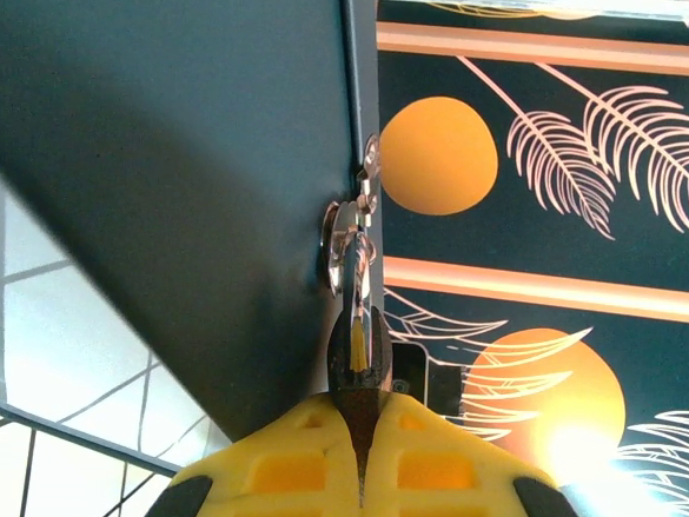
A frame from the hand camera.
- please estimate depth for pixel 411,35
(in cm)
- Approx. 69 cm.
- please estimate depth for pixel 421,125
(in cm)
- Approx. 69 cm.
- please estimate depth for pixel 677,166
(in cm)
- Approx. 65 cm.
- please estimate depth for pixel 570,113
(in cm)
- Approx. 66 cm.
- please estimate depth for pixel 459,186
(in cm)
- Approx. 68 cm.
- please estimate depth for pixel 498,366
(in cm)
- Approx. 67 cm.
